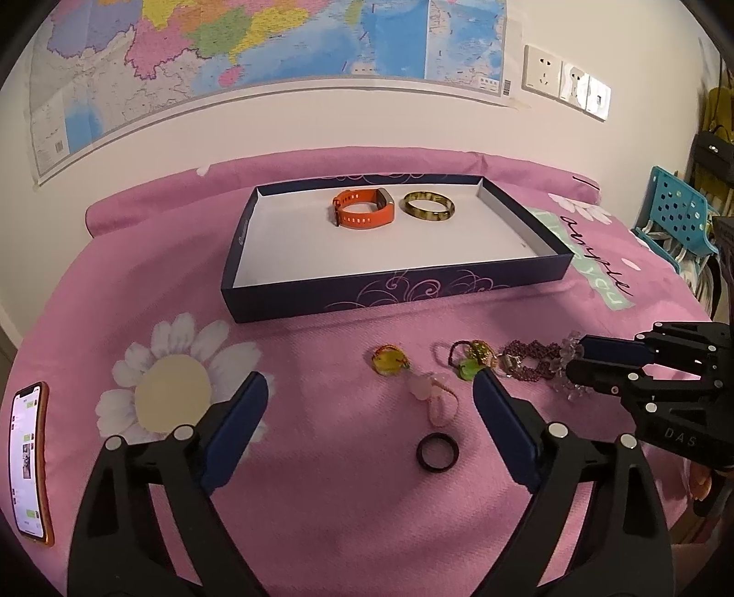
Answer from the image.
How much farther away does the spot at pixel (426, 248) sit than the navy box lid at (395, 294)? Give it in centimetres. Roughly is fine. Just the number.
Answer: 6
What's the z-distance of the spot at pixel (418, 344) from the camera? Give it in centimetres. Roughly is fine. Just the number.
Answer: 18
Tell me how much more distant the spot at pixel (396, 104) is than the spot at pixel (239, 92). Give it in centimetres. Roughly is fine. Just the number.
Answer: 6
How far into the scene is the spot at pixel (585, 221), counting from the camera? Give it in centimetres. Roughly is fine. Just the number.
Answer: 35
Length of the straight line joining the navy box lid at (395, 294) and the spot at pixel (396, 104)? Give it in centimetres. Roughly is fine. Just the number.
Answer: 32
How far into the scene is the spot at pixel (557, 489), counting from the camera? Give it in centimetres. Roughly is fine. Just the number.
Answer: 4
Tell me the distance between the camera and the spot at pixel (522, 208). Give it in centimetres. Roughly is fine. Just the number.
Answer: 28
